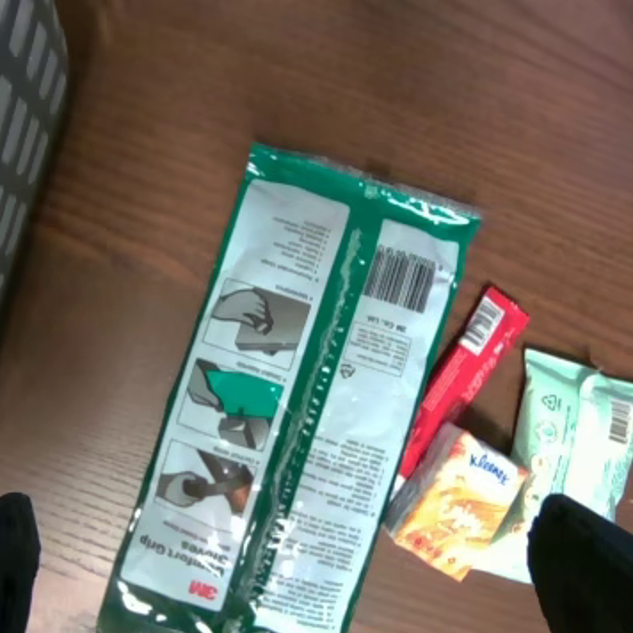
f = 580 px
Hey, how wide's the barcode @ column 402, row 276?
(A) 22 millimeters
(B) 35 millimeters
(B)
Q: distance between the barcode @ column 402, row 276 and the green packet @ column 338, row 267?
(A) 72 millimeters
(B) 37 millimeters
(C) 19 millimeters
(D) 142 millimeters
(B)
From the camera, how far is the green packet @ column 338, row 267?
(A) 326 millimeters
(B) 1407 millimeters
(C) 677 millimeters
(D) 2921 millimeters
(A)
